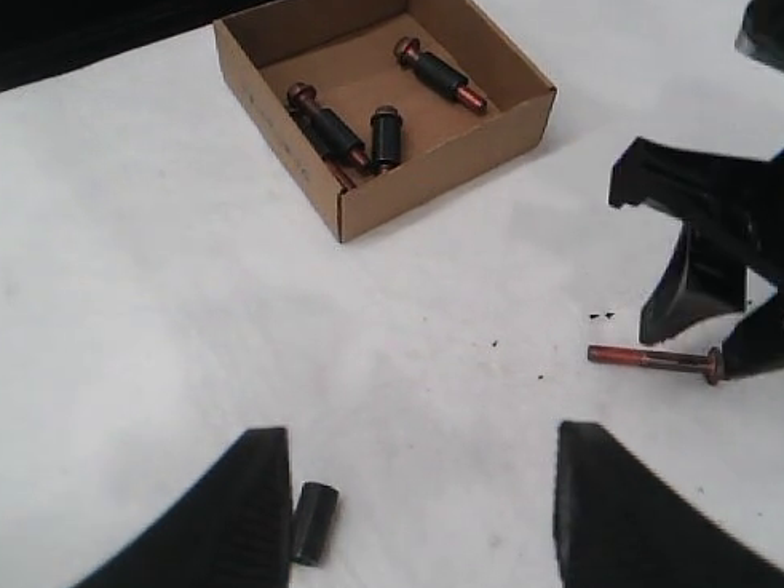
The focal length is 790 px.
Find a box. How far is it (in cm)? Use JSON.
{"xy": [331, 37], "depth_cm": 52.9}
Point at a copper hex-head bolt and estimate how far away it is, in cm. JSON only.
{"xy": [436, 74], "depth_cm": 50.6}
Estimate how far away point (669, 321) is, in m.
0.339
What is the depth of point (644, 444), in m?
0.401
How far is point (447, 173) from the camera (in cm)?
46.0
